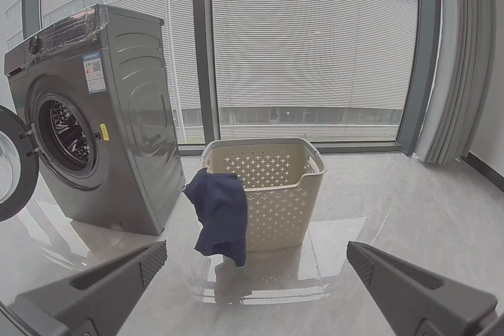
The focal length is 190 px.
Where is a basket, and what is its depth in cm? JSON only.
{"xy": [279, 173], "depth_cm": 79.1}
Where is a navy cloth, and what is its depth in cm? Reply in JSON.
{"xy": [217, 197], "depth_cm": 47.5}
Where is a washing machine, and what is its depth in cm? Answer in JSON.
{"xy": [88, 79], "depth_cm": 42.3}
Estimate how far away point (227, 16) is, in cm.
101.9
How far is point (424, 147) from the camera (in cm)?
111.8
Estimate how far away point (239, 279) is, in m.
0.57
